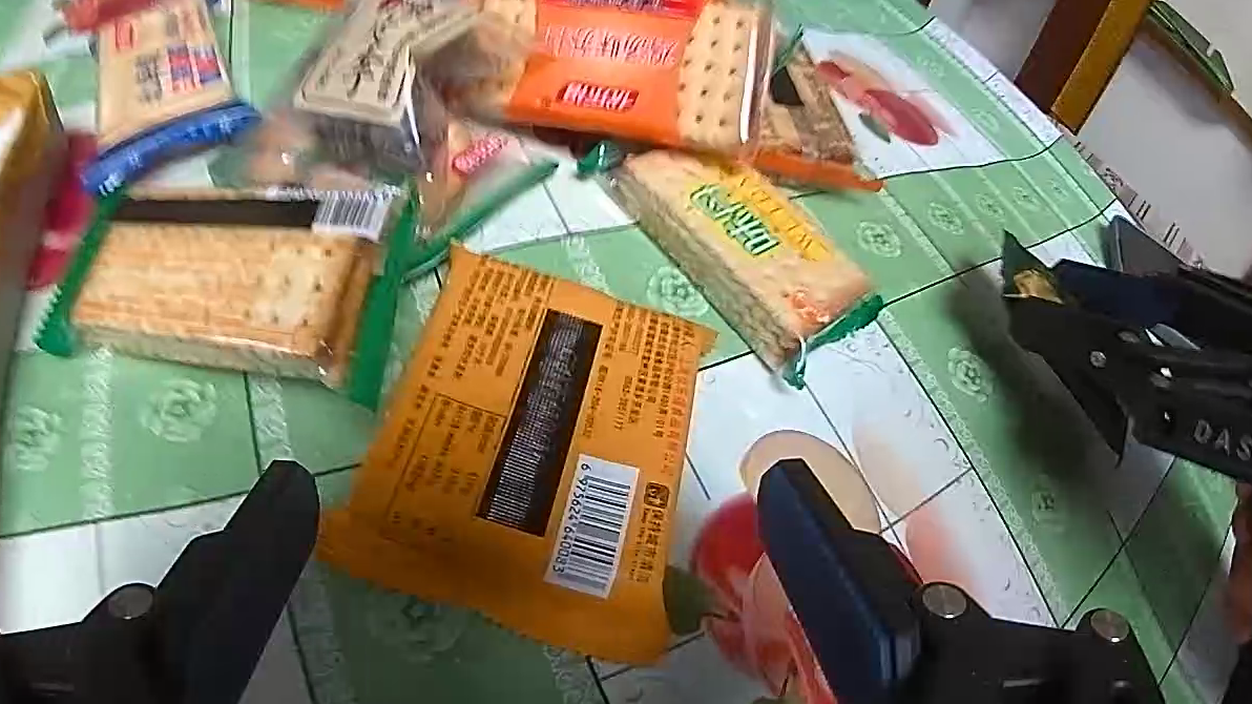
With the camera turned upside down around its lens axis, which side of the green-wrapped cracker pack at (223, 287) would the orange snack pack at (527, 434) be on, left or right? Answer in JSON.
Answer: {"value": "left"}
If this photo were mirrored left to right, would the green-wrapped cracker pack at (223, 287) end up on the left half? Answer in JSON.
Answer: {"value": "no"}
